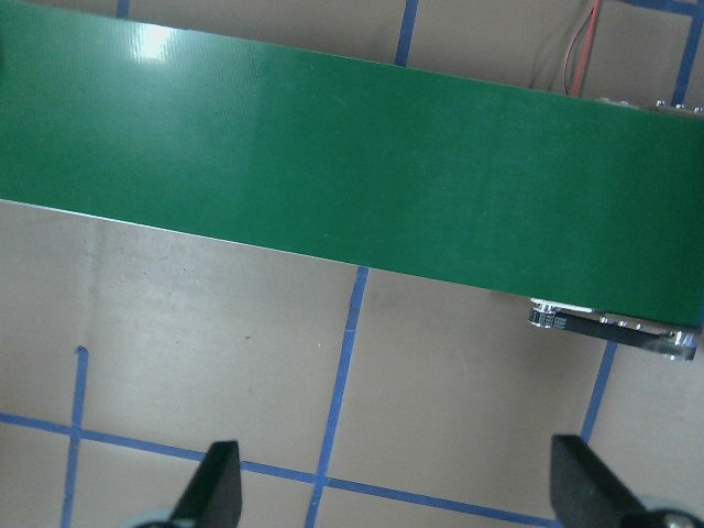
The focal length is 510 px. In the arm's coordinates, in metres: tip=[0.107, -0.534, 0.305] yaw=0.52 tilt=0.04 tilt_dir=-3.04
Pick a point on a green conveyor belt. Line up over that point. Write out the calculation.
Green conveyor belt: at (521, 191)
Where the gripper would land: (379, 294)
Error right in the image ≈ 0.106 m
Error up in the image ≈ 0.087 m
Image right, in the arm's axes = (cos(yaw), sin(yaw)) = (cos(0.52), sin(0.52)) = (0.868, 0.497)
Image up, in the arm's axes = (-sin(yaw), cos(yaw)) = (-0.497, 0.868)
Move = error right × image right + error up × image up = 0.106 × (0.868, 0.497) + 0.087 × (-0.497, 0.868) = (0.049, 0.128) m
Target = tip + move = (0.107, -0.534) + (0.049, 0.128) = (0.156, -0.406) m
Distance to move = √(0.049² + 0.128²) = 0.137 m
Already lined up (within 0.02 m)? 0.137 ≥ 0.02, so no
